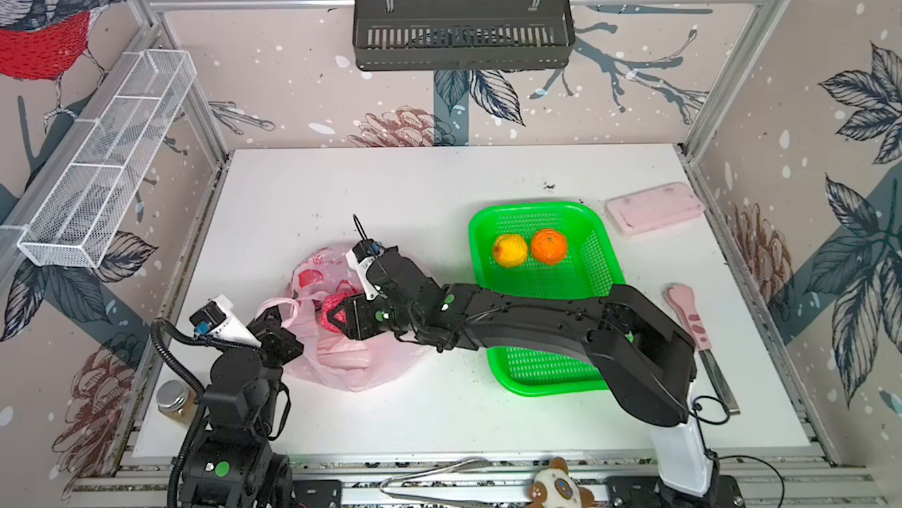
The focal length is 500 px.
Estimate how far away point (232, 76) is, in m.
1.138
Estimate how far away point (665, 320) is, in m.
0.534
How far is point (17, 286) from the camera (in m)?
0.686
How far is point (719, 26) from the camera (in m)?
1.059
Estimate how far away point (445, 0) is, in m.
0.949
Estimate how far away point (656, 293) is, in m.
0.986
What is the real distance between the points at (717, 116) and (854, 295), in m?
0.536
